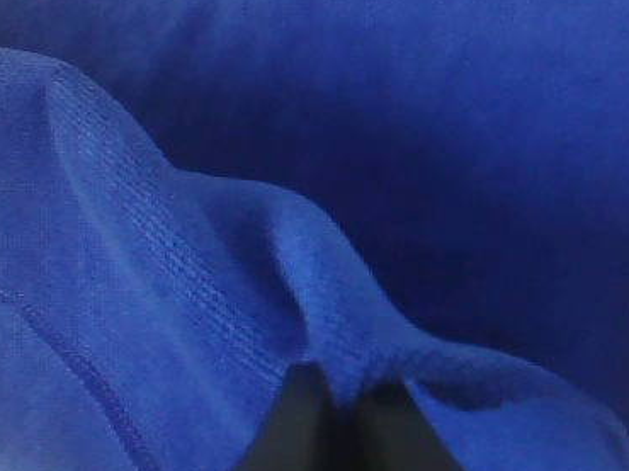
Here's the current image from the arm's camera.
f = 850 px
Input: Give the 3D distance separating the point at <570, 34> and the point at <289, 446>.
a. 7.7 centimeters b. 35.1 centimeters c. 16.4 centimeters
Output: c
Input: Give the 3D distance separating the point at <616, 82> and the point at <459, 235>.
a. 3.3 centimeters b. 5.7 centimeters c. 9.7 centimeters d. 2.0 centimeters
Output: b
Input: Give the 3D distance separating the point at <264, 143> and the point at <604, 196>.
a. 17.4 centimeters b. 10.3 centimeters c. 29.3 centimeters
Output: b
Input: What is the depth value of the point at <616, 82>?
a. 40.3 centimeters b. 21.6 centimeters
Output: b
Input: What's the range from the camera to the point at <570, 34>?
a. 37.3 centimeters b. 22.1 centimeters
Output: b
Input: distance camera the point at <289, 446>
a. 19.4 centimeters b. 9.3 centimeters
Output: b
